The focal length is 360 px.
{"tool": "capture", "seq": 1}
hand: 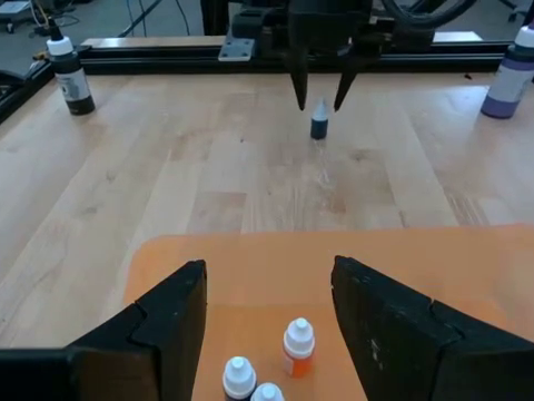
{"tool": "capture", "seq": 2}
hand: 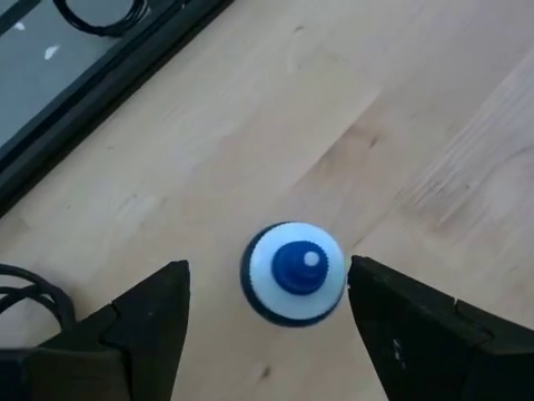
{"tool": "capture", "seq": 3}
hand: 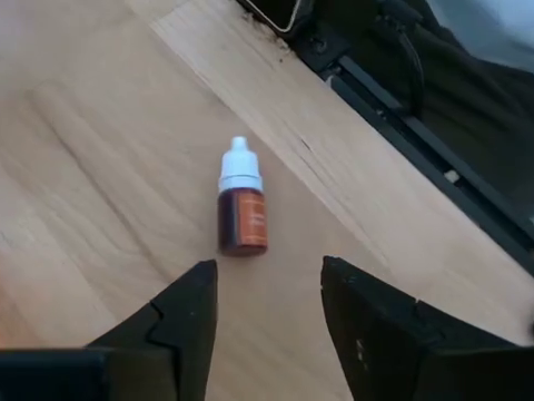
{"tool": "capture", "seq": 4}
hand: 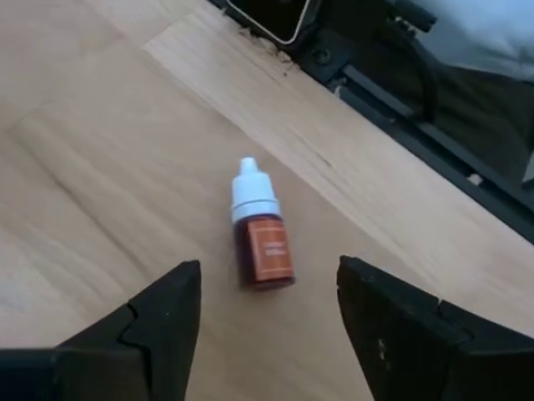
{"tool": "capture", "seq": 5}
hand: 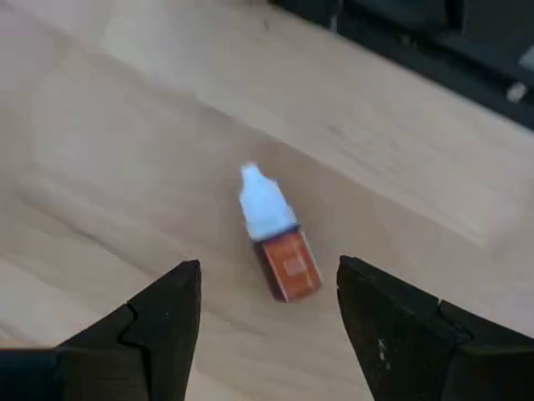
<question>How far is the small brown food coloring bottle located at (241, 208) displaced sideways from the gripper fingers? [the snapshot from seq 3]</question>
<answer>Seen from the wrist camera, the small brown food coloring bottle located at (241, 208) is offset from the fingertips by 0.007 m left.</answer>
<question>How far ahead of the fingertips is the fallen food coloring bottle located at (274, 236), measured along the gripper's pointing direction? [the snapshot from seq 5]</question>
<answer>The forward distance from the fingertips along the tool axis to the fallen food coloring bottle located at (274, 236) is 0.016 m.</answer>
